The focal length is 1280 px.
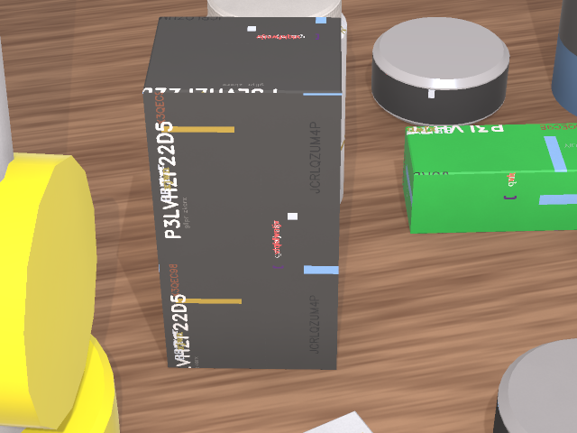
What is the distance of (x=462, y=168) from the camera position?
26.85 inches

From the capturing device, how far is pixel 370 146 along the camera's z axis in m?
0.77

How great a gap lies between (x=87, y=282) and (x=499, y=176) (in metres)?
0.24

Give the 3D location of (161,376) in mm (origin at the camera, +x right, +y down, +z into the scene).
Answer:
(-61, 77, 618)

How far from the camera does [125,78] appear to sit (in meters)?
0.84

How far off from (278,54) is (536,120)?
29.2 centimetres

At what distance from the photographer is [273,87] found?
0.53 metres

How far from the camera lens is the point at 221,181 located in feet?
1.81

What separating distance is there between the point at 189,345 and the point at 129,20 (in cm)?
35.5

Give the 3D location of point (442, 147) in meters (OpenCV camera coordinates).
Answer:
(0.084, -0.038, 0.698)

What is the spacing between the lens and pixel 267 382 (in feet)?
2.02

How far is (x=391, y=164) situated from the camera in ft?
2.48

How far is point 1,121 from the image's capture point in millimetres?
480

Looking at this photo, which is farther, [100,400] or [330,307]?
[330,307]

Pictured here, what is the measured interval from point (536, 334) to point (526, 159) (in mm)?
102

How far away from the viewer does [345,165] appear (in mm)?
756

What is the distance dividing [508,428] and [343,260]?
0.17 m

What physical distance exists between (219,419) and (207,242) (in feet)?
0.28

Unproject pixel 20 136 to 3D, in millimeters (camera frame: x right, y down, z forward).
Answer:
(-164, -49, 783)
